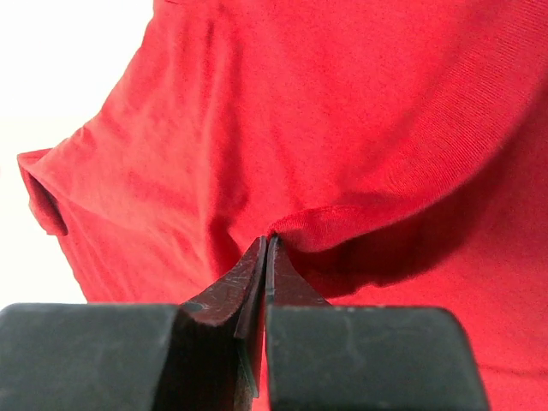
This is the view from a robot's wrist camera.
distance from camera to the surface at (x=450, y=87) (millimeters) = 128
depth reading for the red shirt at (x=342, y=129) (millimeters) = 158
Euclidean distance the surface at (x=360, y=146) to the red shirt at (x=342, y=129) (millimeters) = 12
